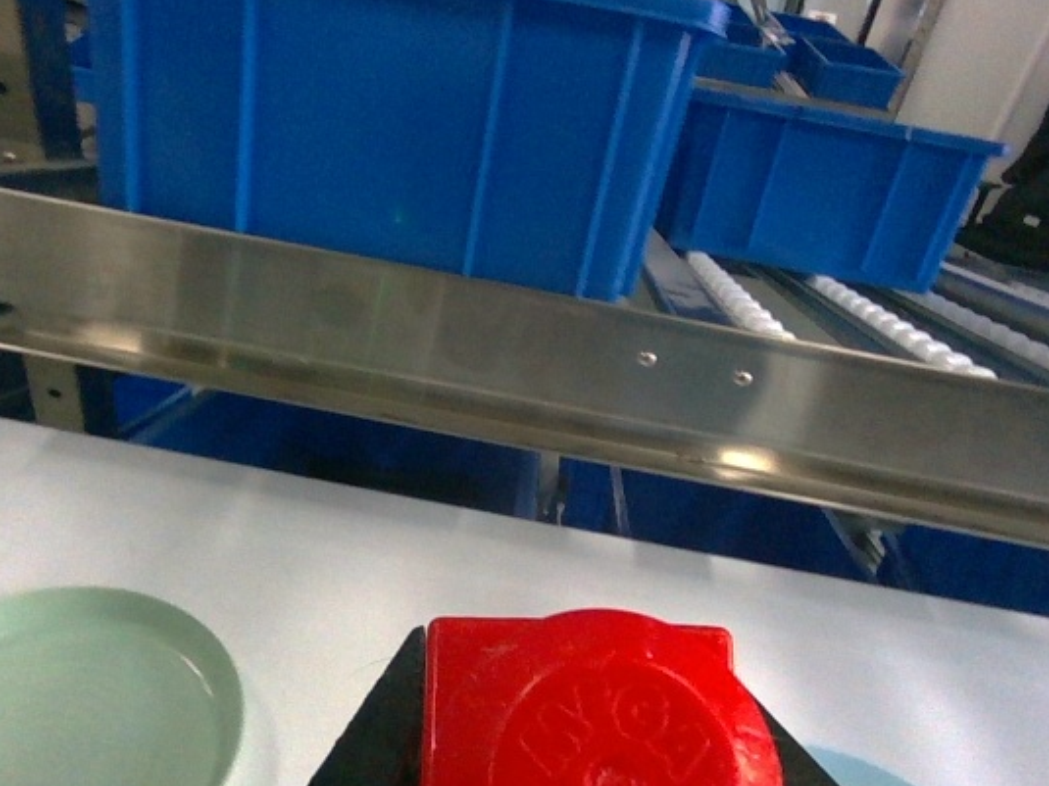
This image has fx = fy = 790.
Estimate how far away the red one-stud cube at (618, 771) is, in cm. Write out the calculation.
True span ≈ 3.1 cm
Edge pixels: (422, 771), (781, 771)
Span in pixels = 781 - 422 = 359 px
Depth = focal length × true span / span in pixels = 790 × 3.1 / 359 = 6.8 cm
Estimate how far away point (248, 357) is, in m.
0.485
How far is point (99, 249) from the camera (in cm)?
46.1
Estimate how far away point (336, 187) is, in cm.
43.8
